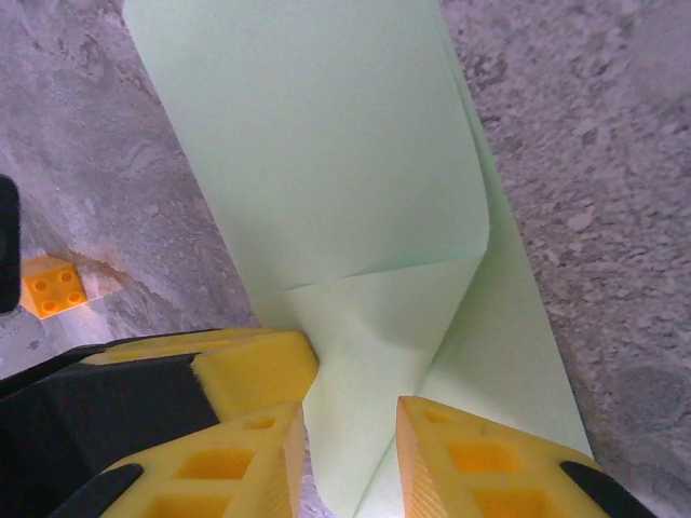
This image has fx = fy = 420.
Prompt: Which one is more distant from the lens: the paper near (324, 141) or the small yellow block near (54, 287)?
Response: The small yellow block.

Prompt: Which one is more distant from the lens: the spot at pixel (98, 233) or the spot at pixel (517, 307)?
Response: The spot at pixel (98, 233).

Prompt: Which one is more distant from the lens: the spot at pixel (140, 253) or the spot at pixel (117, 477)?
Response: The spot at pixel (140, 253).

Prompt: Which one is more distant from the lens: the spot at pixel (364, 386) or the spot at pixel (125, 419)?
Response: The spot at pixel (364, 386).

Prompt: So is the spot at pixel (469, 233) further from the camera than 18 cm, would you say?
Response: No.

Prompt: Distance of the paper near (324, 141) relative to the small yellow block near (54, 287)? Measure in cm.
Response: About 28.9 cm.

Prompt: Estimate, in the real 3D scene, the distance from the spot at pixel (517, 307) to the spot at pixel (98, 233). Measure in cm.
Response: About 24.1 cm.

